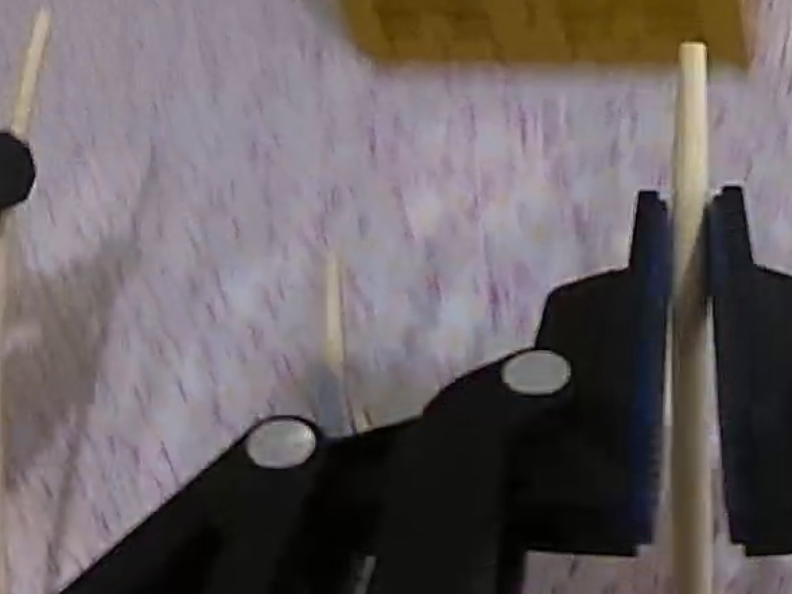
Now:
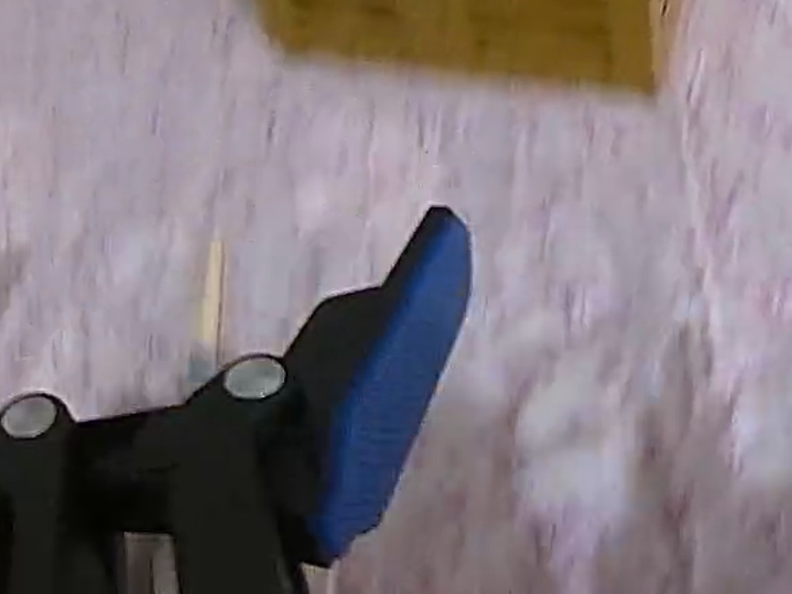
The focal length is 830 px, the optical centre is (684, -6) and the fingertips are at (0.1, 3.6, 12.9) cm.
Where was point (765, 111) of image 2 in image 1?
out of view
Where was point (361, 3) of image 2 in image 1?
[447, 9]
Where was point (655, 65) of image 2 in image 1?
[746, 36]
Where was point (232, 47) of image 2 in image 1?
[323, 66]
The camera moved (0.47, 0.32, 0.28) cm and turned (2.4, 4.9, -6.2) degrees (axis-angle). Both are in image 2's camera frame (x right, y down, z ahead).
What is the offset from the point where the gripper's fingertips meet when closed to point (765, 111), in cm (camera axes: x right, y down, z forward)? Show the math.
In image 1: out of view, so can't triangulate
Depth ≈ 27.5 cm
Right of the camera = (x - centre x) × depth / focal length = (765 - 684) × 27.5 / 830 = 2.7 cm
Down from the camera = (y - centre y) × depth / focal length = (111 - (-6)) × 27.5 / 830 = 3.9 cm
Offset = (right, down, depth) - fingertips = (2.7, 3.9, 27.5) - (0.1, 3.6, 12.9) = (2.6, 0.3, 14.6) cm
Would the fingertips close on that exact spot? no
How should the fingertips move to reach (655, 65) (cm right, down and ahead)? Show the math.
In image 1: (746, 36)
Lens distortion: too large to triangulate
Depth ≈ 27.4 cm
Right of the camera = (x - centre x) × depth / focal length = (655 - 684) × 27.4 / 830 = -1.0 cm
Down from the camera = (y - centre y) × depth / focal length = (65 - (-6)) × 27.4 / 830 = 2.3 cm
Offset = (right, down, depth) - fingertips = (-1.0, 2.3, 27.4) - (0.1, 3.6, 12.9) = (-1.1, -1.3, 14.5) cm
Would the fingertips close on that exact spot? no
